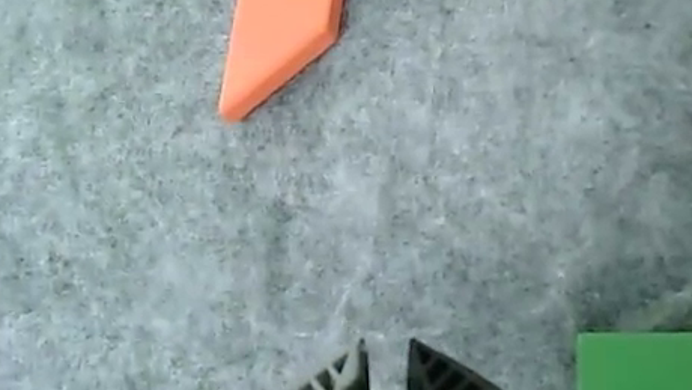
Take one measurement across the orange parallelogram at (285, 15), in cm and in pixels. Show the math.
True span ≈ 2.7 cm
Opposite edges: (234, 6), (341, 25)
Span in pixels = √((341 - 234)² + (25 - 6)²) = 109 px
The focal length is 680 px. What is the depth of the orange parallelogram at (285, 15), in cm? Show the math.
Depth = focal length · true span / span in pixels = 680 · 2.7 / 109 = 16.8 cm
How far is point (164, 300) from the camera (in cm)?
17.6
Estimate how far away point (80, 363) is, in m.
0.18
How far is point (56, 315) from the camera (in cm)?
18.2
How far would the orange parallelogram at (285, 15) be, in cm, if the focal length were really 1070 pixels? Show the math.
Depth = focal length · true span / span in pixels = 1070 · 2.7 / 109 = 26.5 cm
